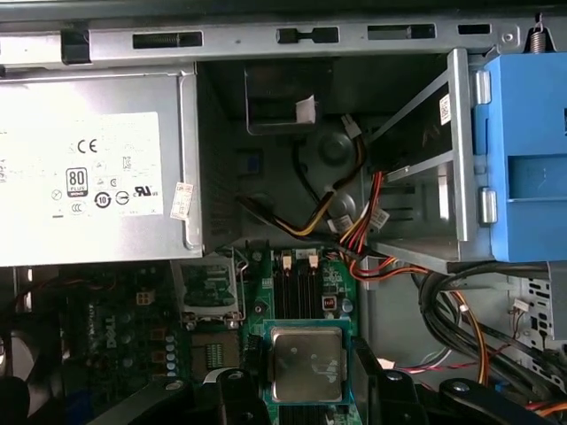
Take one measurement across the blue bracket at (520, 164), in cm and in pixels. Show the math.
Actual span ≈ 8.1 cm
Edges: (520, 54), (520, 261)
Apparent span = 261 - 54 = 207 px
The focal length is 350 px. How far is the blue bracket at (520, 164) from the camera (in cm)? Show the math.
Distance = focal length × actual span / apparent span = 350 × 8.1 / 207 = 13.7 cm
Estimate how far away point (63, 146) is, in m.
0.144
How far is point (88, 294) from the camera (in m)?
0.279
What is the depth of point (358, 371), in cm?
12.9
